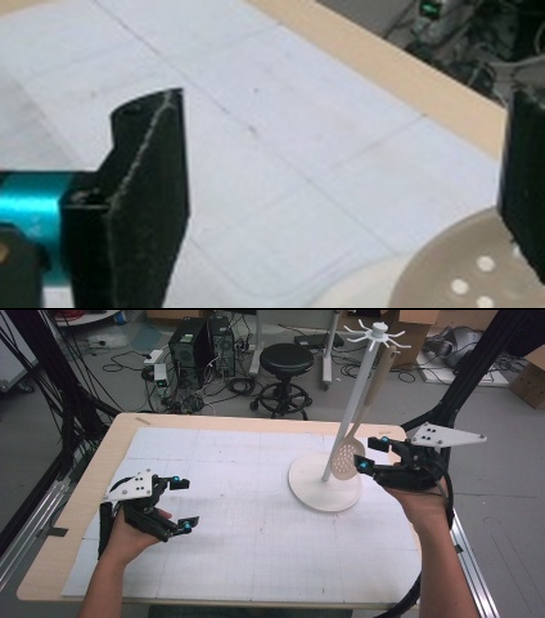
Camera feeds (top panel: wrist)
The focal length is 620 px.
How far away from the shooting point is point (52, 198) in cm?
7.7

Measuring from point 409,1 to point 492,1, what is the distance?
1.254 ft

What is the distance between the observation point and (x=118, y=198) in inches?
2.92

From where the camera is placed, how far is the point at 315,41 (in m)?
0.630

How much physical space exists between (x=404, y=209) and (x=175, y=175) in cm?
36.3

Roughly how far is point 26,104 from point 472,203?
0.374 m

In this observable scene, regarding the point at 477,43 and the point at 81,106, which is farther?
the point at 477,43

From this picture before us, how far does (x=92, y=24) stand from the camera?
0.638 metres

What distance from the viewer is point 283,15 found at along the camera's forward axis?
679 mm

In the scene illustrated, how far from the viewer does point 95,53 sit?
0.598 m

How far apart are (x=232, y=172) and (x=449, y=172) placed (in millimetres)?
165

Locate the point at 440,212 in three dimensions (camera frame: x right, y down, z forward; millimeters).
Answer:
(120, 41, 442)

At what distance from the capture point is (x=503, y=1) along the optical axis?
166.6 centimetres

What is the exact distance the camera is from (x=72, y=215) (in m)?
0.072

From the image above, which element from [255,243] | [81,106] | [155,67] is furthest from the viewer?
[155,67]

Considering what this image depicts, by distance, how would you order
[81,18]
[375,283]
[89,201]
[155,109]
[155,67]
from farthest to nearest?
[81,18]
[155,67]
[375,283]
[155,109]
[89,201]

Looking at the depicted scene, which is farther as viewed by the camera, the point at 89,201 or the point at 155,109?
the point at 155,109

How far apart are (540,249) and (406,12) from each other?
1975 millimetres

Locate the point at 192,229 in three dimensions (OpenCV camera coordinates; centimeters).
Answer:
(-5.5, 5.1, 43.2)

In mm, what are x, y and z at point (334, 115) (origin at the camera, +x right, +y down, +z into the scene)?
(54, -33, 527)

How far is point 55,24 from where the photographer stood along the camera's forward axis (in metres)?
0.637

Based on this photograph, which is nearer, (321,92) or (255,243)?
(255,243)

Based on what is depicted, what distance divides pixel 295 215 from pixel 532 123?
0.349m
